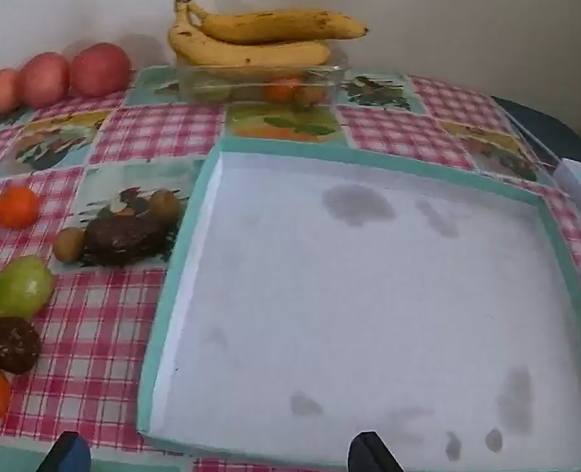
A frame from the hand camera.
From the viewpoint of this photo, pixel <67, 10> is 434 mm away.
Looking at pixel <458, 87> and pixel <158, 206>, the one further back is pixel <458, 87>.
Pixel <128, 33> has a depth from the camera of 475 mm.
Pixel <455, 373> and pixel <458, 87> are 462 mm apart.
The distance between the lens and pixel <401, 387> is 207 mm.
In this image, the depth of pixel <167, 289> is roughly 206 mm.
